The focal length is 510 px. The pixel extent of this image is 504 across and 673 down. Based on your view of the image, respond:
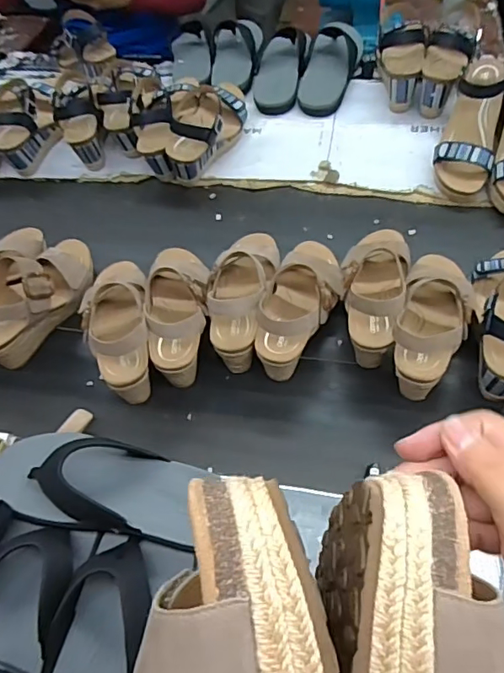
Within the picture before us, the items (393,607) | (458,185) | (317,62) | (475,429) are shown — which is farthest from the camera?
(317,62)

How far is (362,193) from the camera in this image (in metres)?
0.894

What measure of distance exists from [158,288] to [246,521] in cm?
61.0

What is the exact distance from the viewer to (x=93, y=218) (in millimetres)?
888

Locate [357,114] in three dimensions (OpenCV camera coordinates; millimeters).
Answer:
(202, -424, 982)

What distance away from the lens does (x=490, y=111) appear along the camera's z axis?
0.859 metres

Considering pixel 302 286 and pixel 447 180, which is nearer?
pixel 302 286

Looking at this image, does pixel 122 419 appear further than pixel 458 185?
No

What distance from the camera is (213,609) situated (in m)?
0.159

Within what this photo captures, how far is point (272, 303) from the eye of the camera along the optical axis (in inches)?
26.45

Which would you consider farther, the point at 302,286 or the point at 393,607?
the point at 302,286

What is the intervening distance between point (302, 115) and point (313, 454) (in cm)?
67.7

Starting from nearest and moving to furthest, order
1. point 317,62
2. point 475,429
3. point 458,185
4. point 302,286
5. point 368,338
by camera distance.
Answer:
point 475,429 → point 368,338 → point 302,286 → point 458,185 → point 317,62

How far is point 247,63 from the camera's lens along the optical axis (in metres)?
1.064

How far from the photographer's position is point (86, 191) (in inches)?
37.24

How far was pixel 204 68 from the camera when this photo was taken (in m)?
1.077

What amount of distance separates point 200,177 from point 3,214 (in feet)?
1.181

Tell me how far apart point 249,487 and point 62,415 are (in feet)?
1.811

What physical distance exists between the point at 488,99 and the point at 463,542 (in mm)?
895

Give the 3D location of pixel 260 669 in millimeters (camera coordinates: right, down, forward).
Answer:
(3, 102, 158)

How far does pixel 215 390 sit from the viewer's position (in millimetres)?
696

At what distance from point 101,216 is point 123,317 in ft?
0.839

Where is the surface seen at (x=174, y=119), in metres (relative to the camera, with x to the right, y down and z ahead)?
(-0.127, -0.357, 0.846)
